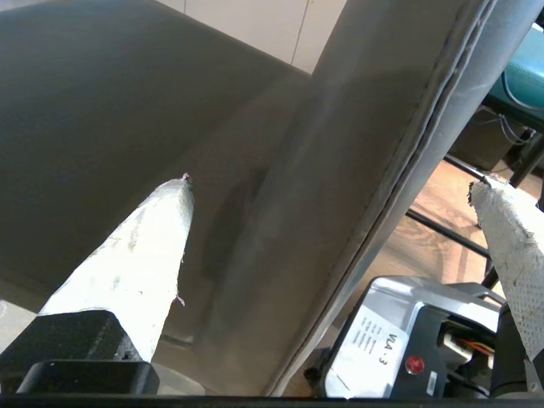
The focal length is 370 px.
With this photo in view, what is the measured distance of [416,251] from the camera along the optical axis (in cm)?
113.0

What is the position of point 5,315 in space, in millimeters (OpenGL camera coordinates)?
(-530, -223, -771)

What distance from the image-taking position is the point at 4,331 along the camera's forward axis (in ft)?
2.464

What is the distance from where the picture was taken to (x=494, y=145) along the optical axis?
1479 millimetres

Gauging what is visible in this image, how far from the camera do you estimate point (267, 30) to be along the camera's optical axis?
1.384m

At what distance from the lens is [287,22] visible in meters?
1.329

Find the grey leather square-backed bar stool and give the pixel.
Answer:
(335, 141)

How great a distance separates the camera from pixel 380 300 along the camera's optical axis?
70.2cm

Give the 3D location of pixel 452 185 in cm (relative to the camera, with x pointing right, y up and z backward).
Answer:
(71.9, 7.4, -141.1)

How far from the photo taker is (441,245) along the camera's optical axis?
117.5 centimetres

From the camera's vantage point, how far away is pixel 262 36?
1.403m
